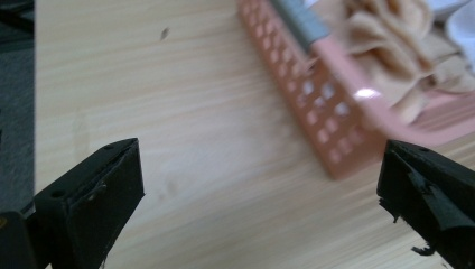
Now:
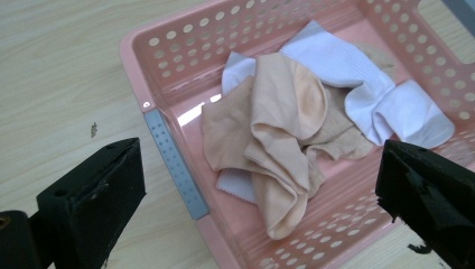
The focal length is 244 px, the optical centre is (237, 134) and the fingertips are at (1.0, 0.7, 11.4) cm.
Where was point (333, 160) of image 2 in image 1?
[435, 88]
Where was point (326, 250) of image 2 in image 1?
out of view
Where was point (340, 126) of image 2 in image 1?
[442, 47]
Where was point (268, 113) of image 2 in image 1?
out of view
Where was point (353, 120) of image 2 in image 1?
[458, 43]
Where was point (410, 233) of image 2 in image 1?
out of view
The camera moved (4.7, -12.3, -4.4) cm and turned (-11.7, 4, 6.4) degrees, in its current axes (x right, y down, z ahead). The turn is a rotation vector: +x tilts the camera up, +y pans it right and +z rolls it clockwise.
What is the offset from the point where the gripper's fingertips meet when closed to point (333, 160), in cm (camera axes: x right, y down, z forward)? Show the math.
Same point in image 1: (435, 88)
Lens distortion: small
Corrected for the turn = (435, 88) rotated by (11.7, -4, -6.4) degrees = (412, 16)
Shift in y = 16 - 160 = -144 px
Pixels from centre = 16 - 134 = -118 px
Depth = (focal length × move down - pixels from centre × move ahead) / shift = (244 × (-12.3) - (-118) × (-4.4)) / (-144) = (-3001.2 - 519.2) / (-144) = -3520.4 / (-144) = 24.4 cm
Right of the camera = (x - centre x) × depth / focal length = (333 - 237) × 24.4 / 244 = 9.6 cm
Down from the camera = (y - centre y) × depth / focal length = (160 - 134) × 24.4 / 244 = 2.6 cm
From the fingertips = (right, down, depth) - fingertips = (9.6, 2.6, 24.4) - (1.0, 0.7, 11.4) = (8.6, 1.9, 13.0) cm
Between the fingers? no
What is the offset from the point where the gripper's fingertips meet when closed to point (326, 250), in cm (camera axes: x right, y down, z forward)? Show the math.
Same point in image 1: out of view, so can't triangulate
Depth ≈ 16.3 cm
Right of the camera = (x - centre x) × depth / focal length = (326 - 237) × 16.3 / 244 = 5.9 cm
Down from the camera = (y - centre y) × depth / focal length = (250 - 134) × 16.3 / 244 = 7.7 cm
From the fingertips = (right, down, depth) - fingertips = (5.9, 7.7, 16.3) - (1.0, 0.7, 11.4) = (4.9, 7.0, 4.9) cm
Between the fingers? no
